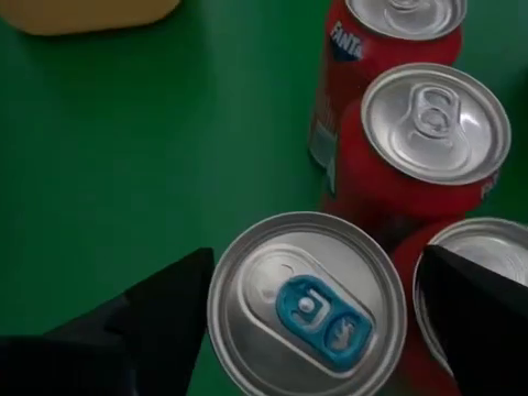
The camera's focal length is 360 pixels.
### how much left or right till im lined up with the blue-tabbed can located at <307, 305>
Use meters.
Something like 0.003 meters left.

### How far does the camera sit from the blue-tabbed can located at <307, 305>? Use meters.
Estimated at 0.084 meters.

